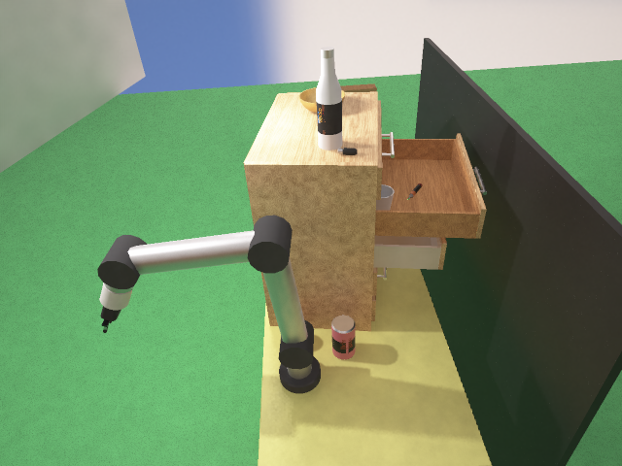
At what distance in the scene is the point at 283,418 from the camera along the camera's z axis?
1.15 meters

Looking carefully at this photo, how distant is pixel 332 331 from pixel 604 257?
0.67 meters

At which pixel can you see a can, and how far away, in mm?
[343,337], 1224 mm

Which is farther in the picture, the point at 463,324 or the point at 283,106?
the point at 463,324

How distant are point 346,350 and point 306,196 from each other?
46.3 centimetres

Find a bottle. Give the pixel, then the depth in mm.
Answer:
(328, 103), 1030 mm

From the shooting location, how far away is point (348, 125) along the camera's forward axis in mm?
1212

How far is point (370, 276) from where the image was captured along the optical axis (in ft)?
4.04

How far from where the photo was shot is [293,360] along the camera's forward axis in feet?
3.72

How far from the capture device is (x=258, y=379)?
7.081ft

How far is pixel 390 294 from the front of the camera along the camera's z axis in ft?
4.88

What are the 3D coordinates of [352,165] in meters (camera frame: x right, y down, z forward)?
(0.095, -0.155, 1.033)

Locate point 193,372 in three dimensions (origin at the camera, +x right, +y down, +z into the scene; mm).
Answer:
(-576, 686, 2210)

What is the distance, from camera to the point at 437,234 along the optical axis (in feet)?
3.78

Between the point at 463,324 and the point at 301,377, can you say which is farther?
the point at 463,324

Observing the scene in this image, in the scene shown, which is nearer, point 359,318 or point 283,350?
point 283,350

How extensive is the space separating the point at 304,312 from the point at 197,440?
99.0 centimetres

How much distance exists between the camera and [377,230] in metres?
1.17
